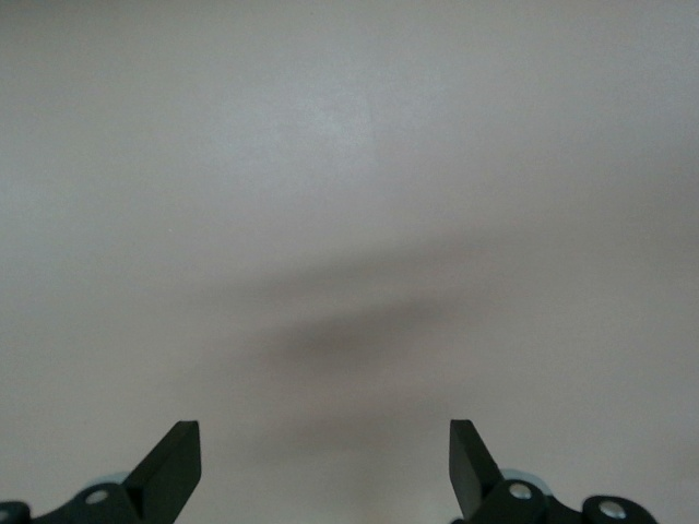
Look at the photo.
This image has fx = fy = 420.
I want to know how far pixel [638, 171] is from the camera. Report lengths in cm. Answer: 52.2 centimeters
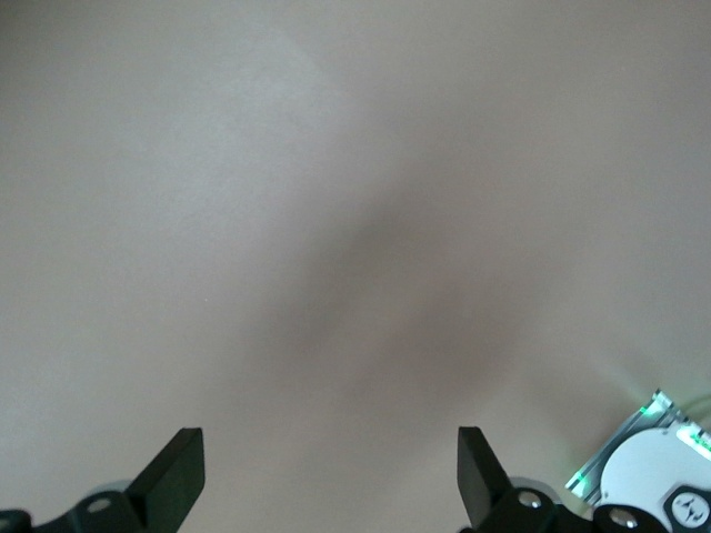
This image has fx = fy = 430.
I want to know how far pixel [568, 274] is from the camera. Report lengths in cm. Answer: 54.4 centimeters
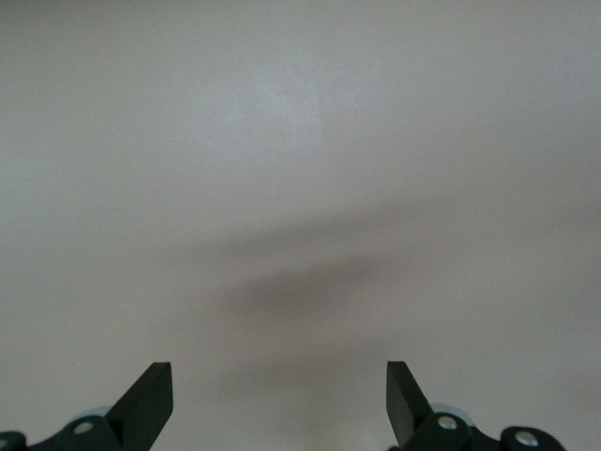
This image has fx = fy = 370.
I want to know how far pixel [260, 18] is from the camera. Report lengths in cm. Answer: 47.8 centimeters
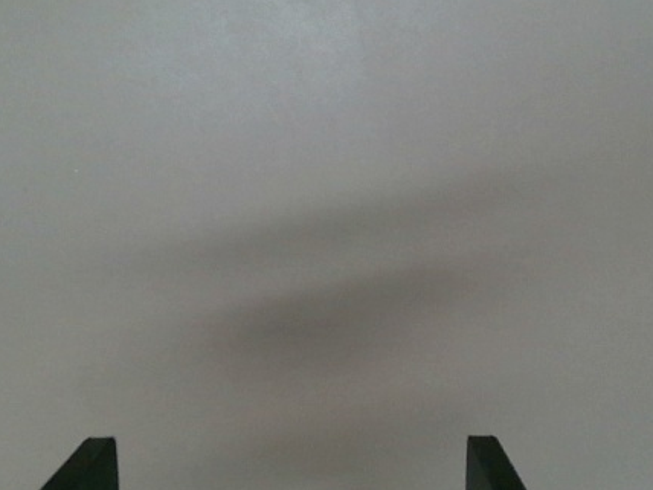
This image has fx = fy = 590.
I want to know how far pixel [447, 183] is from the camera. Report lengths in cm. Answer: 53.0 centimeters
